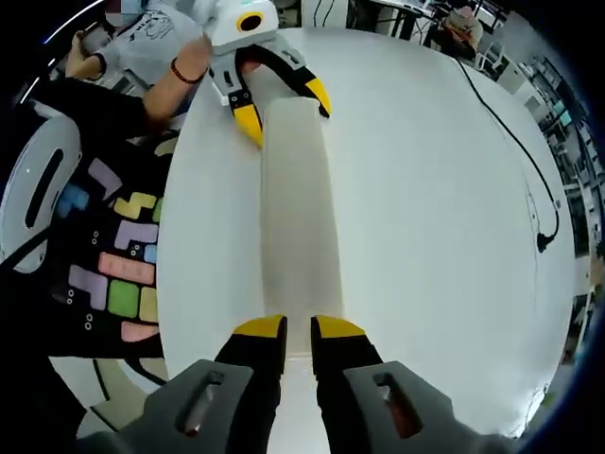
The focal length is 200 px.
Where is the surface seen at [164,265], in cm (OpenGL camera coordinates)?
(-13.8, -3.9, -16.7)

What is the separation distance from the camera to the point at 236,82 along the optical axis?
0.158m

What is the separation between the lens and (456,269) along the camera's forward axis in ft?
0.516

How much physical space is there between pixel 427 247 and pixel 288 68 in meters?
0.244

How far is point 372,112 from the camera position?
0.673ft

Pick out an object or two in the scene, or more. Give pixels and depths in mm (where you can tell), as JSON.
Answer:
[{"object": "black cable", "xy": [517, 140]}, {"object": "case", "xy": [298, 218], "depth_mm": 149}]

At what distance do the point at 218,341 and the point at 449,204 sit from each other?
0.273 m

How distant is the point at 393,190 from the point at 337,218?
0.067 metres

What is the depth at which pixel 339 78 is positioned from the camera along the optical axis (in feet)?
0.730

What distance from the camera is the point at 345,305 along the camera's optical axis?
0.156m

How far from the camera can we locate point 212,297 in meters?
0.159

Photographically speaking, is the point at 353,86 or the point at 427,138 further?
the point at 353,86

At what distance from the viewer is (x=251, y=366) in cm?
6.1

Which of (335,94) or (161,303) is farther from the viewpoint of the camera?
(335,94)

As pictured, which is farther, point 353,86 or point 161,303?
point 353,86

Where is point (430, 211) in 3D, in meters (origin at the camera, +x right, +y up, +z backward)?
(0.134, 0.016, -0.173)

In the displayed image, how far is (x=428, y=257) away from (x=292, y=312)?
0.137 meters

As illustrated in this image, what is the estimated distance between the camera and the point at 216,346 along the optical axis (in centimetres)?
14.8
